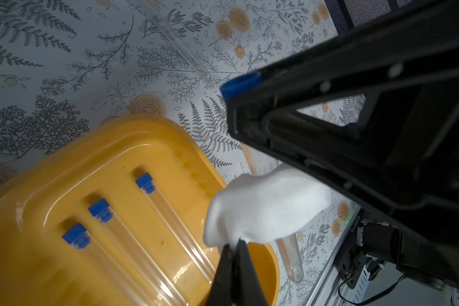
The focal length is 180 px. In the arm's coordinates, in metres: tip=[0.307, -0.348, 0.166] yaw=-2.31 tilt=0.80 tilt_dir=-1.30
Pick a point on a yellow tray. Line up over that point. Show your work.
Yellow tray: at (34, 270)
Where the gripper would land: (179, 212)
Gap right in the image ≈ -0.115 m
Gap up in the image ≈ -0.030 m
Image right, in the arm's axes = (cos(yaw), sin(yaw)) = (cos(-2.31), sin(-2.31)) = (-0.674, -0.739)
Image up, in the arm's axes = (-sin(yaw), cos(yaw)) = (0.739, -0.674)
Move = gap right × image right + gap up × image up = -0.115 × (-0.674, -0.739) + (-0.030) × (0.739, -0.674) = (0.055, 0.105) m
New position = tip + move = (0.307, -0.348) + (0.055, 0.105) = (0.362, -0.243) m
Distance to move = √(0.055² + 0.105²) = 0.119 m
Already lined up (within 0.02 m)? 0.119 ≥ 0.02, so no
